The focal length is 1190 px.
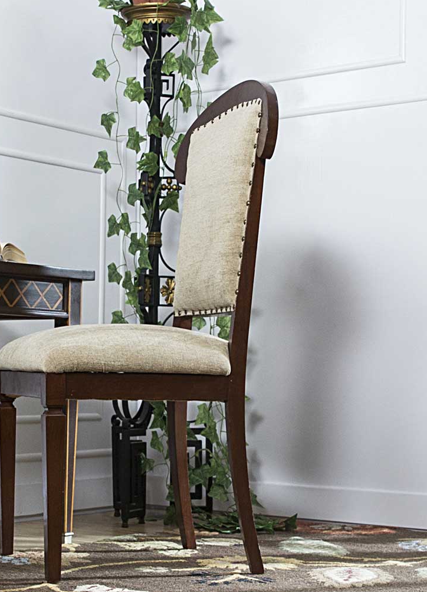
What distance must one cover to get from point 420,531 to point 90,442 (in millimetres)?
1096

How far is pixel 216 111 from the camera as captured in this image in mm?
2835

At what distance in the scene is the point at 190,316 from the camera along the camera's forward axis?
2.79m

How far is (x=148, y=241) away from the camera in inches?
138

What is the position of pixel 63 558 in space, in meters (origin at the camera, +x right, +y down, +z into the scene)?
(-0.33, 0.58, 2.58)

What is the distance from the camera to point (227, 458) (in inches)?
136

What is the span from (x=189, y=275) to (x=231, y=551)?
64 cm

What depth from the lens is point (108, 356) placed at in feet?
7.55

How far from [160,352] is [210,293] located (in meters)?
0.32

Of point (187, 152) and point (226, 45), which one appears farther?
point (226, 45)

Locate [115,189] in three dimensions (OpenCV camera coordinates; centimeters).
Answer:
(-32, -35, 390)

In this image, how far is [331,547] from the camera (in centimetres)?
283

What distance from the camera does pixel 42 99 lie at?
144 inches

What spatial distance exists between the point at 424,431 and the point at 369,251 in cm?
54

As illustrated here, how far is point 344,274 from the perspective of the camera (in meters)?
3.52

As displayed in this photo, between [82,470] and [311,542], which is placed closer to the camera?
[311,542]

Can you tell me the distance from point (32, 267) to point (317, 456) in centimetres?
120

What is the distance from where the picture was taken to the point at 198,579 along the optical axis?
7.59ft

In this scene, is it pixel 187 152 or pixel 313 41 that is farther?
pixel 313 41

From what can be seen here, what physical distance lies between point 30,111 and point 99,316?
682 millimetres

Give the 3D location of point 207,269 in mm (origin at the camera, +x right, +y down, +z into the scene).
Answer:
(-14, -58, 2639)
